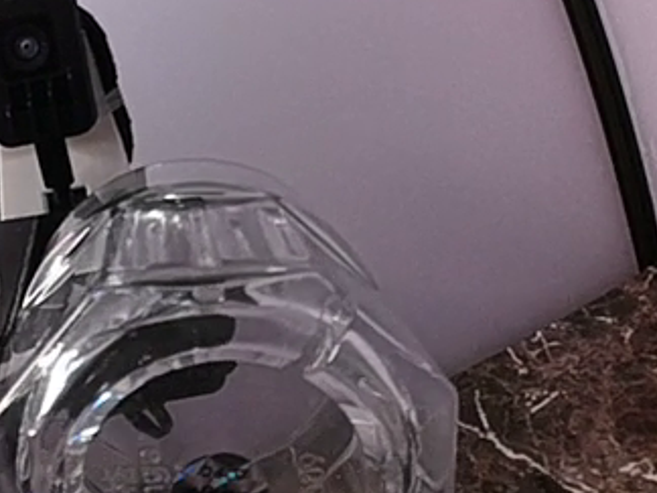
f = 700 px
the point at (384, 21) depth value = 75.5 cm
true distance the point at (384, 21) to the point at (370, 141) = 13.7 cm
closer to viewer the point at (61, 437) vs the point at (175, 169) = The point at (61, 437)
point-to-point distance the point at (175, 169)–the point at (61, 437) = 69.1 cm
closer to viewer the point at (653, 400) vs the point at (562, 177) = The point at (653, 400)
